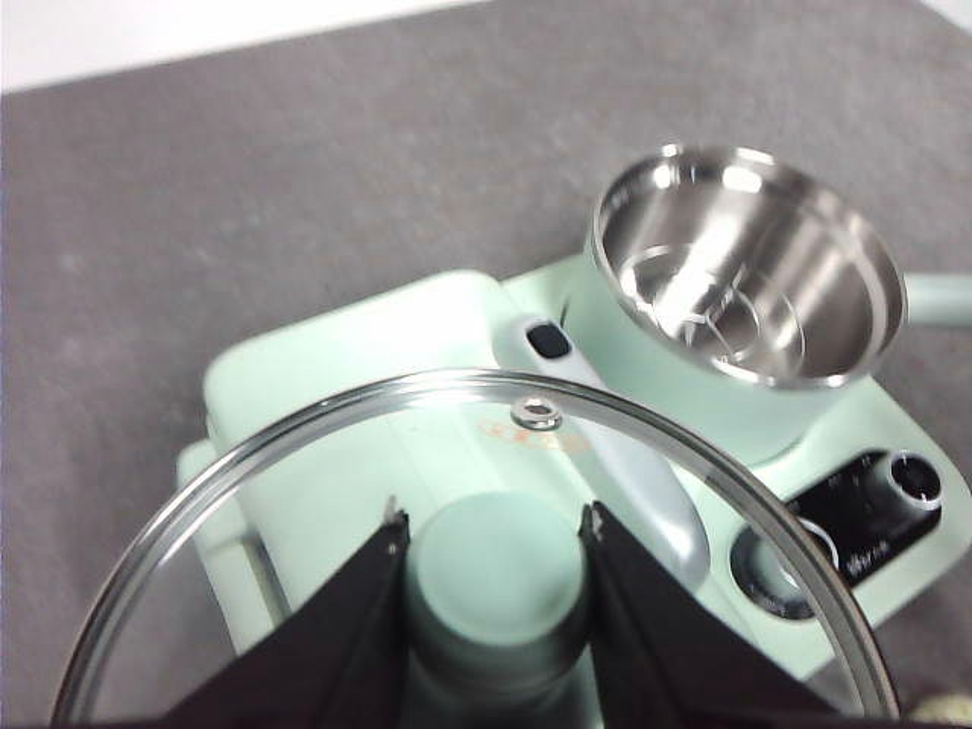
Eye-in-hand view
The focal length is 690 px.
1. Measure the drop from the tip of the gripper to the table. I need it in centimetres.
approximately 25.7 cm
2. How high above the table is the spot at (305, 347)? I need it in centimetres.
approximately 9.0 cm
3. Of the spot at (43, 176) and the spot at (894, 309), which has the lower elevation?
the spot at (43, 176)
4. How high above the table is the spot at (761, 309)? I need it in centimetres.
approximately 8.0 cm
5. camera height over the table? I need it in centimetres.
approximately 37.4 cm
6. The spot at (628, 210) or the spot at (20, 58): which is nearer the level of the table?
the spot at (20, 58)
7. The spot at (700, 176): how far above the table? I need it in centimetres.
approximately 13.5 cm
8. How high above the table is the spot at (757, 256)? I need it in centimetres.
approximately 10.0 cm
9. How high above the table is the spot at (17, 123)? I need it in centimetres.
approximately 0.0 cm
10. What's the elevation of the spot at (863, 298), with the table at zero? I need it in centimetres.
approximately 12.0 cm
